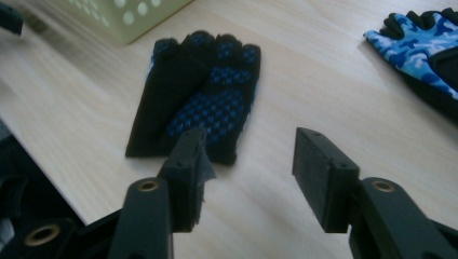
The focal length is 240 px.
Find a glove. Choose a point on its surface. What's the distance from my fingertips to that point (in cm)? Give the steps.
Where the fingertips would meet: at (247, 143), depth ~ 11.2 cm
Glove: at (212, 107), depth ~ 15.9 cm
Ahead = object depth - fingertip depth = 15.9 - 11.2 = 4.7 cm
Right of the fingertips ~ -2.0 cm
Down from the fingertips ~ -2.1 cm
Straight-line distance = sqrt(ahead**2 + right**2 + down**2) = sqrt(4.7**2 + (-2.0)**2 + (-2.1)**2) = 5.5 cm
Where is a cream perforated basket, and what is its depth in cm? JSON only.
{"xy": [124, 17], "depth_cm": 19.2}
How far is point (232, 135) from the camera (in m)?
0.147
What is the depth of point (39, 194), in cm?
24.2
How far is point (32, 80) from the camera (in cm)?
20.1
